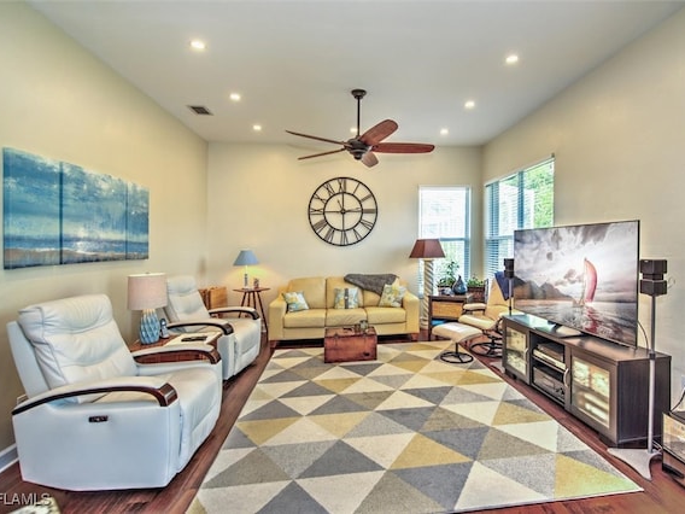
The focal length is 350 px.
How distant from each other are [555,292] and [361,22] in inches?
109

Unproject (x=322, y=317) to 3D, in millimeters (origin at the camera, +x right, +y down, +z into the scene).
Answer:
(-268, 847, 4886)

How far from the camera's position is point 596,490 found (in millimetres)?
1907

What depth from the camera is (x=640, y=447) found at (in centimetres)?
229

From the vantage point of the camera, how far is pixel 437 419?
108 inches

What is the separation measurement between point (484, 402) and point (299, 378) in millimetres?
1807

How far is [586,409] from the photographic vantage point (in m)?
2.55

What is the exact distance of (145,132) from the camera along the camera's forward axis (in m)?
3.95

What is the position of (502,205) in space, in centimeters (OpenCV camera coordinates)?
(244, -78, 528)

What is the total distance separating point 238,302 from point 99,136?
318 centimetres

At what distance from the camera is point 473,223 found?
5927 mm

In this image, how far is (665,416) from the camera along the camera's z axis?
6.90 feet

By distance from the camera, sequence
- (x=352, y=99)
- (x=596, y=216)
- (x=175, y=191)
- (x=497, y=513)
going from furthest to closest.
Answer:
(x=175, y=191), (x=352, y=99), (x=596, y=216), (x=497, y=513)

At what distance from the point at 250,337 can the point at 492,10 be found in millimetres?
3668

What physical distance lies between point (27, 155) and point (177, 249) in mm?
2420

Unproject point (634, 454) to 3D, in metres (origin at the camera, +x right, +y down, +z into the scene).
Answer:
(1.90, 1.28, 2.21)

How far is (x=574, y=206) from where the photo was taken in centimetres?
360

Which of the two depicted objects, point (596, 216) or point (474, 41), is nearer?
point (474, 41)

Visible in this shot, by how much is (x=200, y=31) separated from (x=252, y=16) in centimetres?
49

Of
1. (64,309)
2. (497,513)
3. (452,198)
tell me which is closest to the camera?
(497,513)

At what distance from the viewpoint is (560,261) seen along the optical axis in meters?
3.08

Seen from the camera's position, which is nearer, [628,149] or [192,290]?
[628,149]

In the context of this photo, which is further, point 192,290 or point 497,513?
point 192,290
